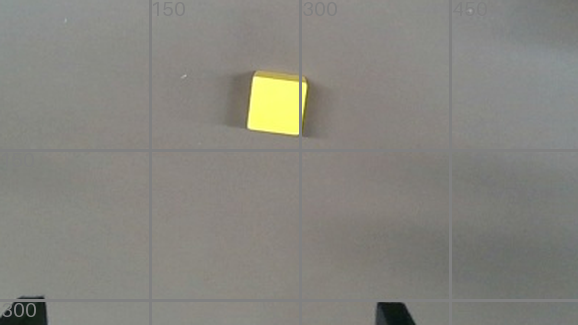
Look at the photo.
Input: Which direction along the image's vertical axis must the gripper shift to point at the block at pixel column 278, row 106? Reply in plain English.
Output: Direction: up.
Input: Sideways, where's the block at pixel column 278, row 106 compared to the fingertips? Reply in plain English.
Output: 1.5in to the right, approximately.
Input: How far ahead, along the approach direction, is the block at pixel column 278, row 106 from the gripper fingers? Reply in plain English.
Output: It's 14.2in.
